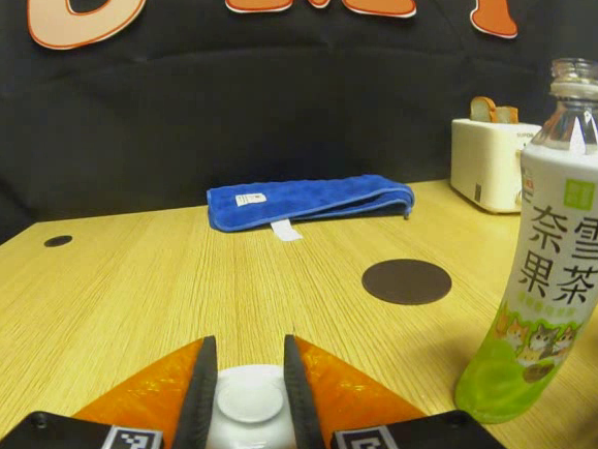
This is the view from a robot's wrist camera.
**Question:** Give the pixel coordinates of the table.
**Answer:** (80, 303)

